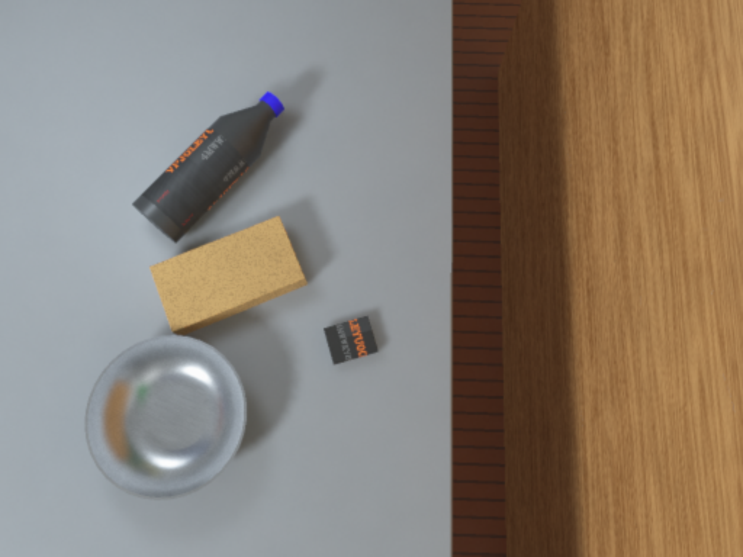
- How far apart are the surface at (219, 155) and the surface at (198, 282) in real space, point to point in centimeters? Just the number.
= 15
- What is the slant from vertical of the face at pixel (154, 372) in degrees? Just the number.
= 57
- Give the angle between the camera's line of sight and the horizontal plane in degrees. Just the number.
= 75
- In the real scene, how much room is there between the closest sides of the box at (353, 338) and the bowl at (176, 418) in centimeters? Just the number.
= 11
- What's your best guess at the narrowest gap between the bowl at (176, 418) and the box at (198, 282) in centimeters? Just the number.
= 1
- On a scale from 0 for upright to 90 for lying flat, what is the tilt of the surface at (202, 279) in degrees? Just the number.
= 90
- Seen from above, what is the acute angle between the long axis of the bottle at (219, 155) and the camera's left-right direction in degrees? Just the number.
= 50
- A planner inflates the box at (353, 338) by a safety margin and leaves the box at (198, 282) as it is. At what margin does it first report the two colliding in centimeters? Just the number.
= 6
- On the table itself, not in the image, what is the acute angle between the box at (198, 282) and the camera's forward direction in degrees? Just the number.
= 67
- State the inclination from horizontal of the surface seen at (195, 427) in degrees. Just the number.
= 0
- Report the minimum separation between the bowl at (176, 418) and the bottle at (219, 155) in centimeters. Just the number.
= 11
